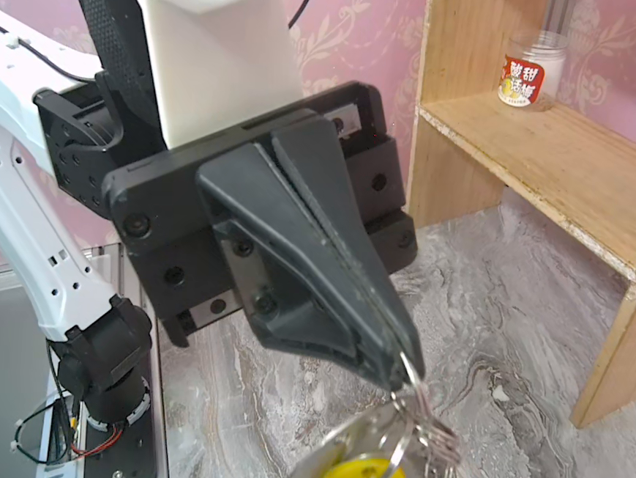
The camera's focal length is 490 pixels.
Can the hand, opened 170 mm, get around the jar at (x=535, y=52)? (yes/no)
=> yes
